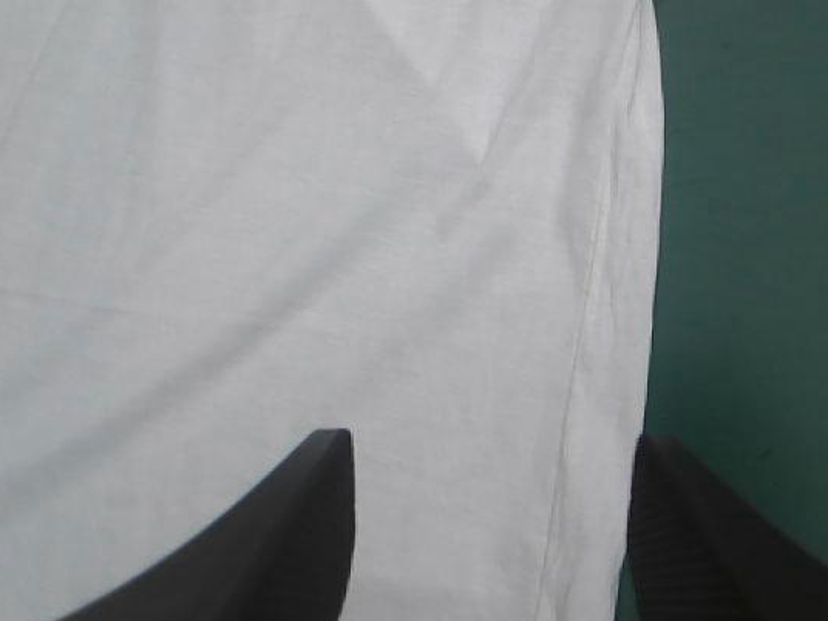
- the fabric @ (311, 190) forward separation from the fingertips along the tool axis: 21.7 cm
- lateral correction for the fabric @ (311, 190): left
